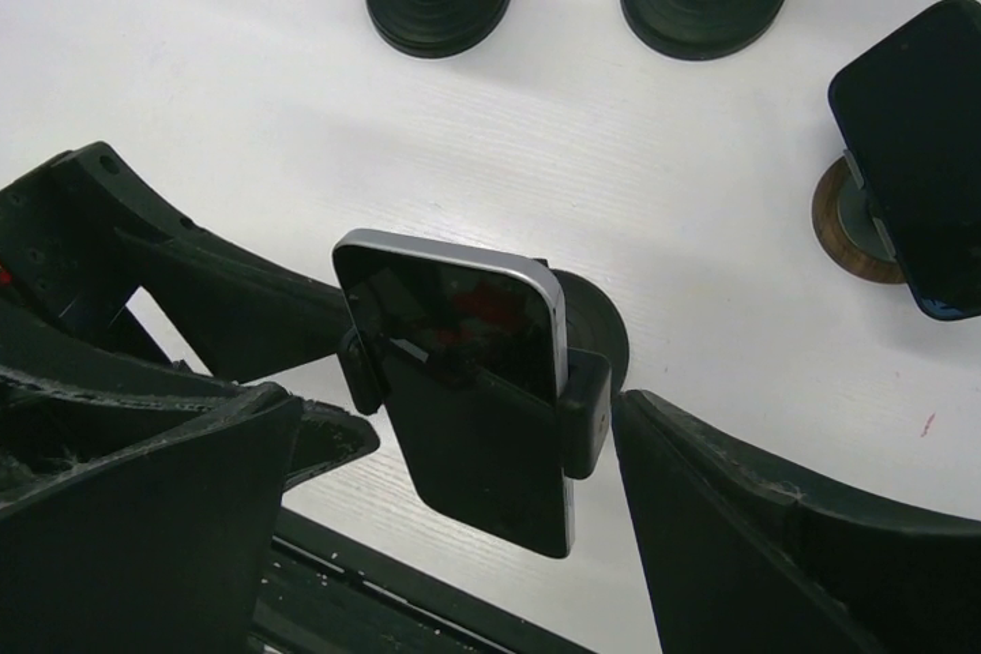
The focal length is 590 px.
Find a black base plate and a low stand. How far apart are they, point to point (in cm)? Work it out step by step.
Black base plate: pixel (694, 30), depth ≈ 39.9 cm
Low stand: pixel (850, 232), depth ≈ 37.1 cm
Gap across the image ≈ 16.8 cm
Depth gap = 39.9 − 37.1 = 2.8 cm
Distance = √(gap across the image² + depth gap²) = √(16.8² + 2.8²) = 17.0 cm
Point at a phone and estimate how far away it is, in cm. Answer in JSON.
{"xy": [931, 101], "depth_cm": 29.3}
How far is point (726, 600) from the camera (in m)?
0.087
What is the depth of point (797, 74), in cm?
39.8
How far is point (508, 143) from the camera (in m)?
0.427
